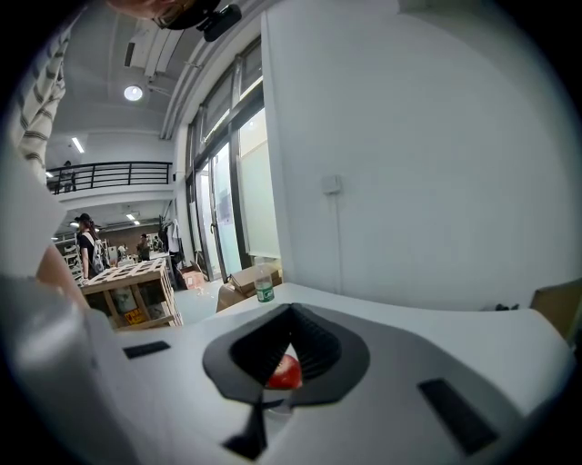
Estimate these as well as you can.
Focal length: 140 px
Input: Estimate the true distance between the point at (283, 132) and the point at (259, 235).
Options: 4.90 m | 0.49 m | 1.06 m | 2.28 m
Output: 1.06 m
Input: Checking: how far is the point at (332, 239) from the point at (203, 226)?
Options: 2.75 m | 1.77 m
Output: 2.75 m
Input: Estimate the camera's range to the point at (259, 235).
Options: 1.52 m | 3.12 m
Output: 1.52 m
